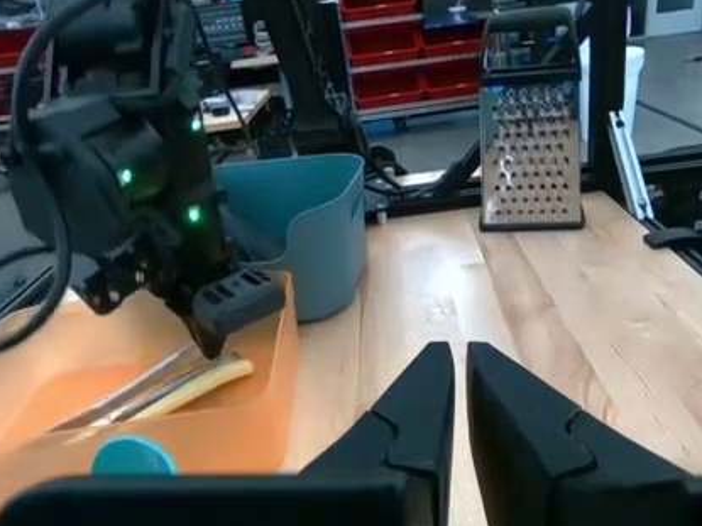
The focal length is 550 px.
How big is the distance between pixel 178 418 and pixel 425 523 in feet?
1.113

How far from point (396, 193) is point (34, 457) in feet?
1.830

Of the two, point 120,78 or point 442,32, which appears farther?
point 442,32

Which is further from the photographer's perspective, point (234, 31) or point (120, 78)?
point (234, 31)

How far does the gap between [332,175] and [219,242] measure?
26.3 cm

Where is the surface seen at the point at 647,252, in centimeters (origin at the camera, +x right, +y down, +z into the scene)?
(32.5, -1.2, 56.9)

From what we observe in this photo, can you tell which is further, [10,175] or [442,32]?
[442,32]

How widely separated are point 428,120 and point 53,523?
471.2 cm

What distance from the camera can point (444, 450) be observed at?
7.2cm

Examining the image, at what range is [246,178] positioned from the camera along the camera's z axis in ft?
2.241

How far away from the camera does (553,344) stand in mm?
455

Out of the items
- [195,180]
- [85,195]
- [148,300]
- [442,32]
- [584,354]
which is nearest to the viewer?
[85,195]

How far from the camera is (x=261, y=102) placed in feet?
7.977

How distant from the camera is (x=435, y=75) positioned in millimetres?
4504

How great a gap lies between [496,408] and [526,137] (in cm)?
62.2

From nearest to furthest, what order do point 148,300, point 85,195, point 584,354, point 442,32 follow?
point 85,195
point 584,354
point 148,300
point 442,32

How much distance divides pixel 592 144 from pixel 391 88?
4071 mm

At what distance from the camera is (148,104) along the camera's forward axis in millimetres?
341

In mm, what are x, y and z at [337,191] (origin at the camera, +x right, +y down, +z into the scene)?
(-14, -84, 661)

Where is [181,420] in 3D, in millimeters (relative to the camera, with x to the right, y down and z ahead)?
(-107, 101, 362)

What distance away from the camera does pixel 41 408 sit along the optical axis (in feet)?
1.653

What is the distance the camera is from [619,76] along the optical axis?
26.59 inches

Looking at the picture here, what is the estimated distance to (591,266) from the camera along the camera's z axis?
563 millimetres
